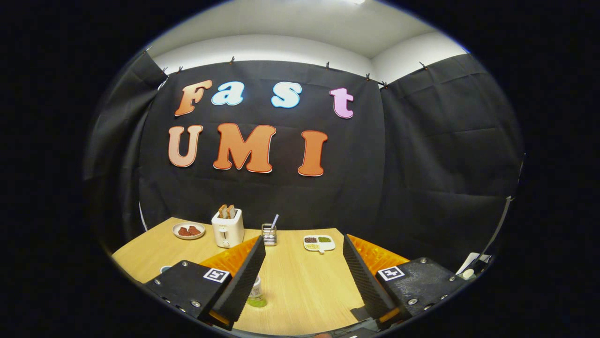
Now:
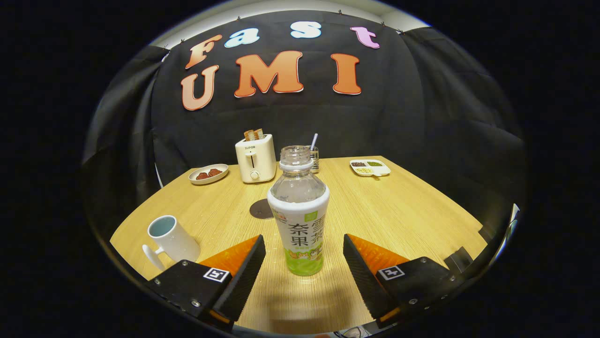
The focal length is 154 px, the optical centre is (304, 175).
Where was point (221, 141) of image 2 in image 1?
[199, 202]
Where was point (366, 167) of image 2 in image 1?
[315, 243]
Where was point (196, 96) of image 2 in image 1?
[180, 152]
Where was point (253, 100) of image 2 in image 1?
[229, 174]
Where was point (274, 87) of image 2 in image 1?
[248, 165]
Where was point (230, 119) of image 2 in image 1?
[208, 185]
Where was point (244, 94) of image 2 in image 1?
[222, 167]
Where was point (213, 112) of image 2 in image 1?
[194, 175]
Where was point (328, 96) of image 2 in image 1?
[292, 178]
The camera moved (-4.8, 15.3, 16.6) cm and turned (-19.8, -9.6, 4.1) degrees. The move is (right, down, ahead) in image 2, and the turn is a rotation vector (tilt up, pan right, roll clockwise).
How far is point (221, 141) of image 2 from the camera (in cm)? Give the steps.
Same point in image 1: (199, 202)
Lens distortion: too large to triangulate
Depth by eye: about 74.0 cm
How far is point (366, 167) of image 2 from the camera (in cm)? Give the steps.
Same point in image 1: (315, 243)
Lens distortion: too large to triangulate
Depth by eye: about 56.4 cm
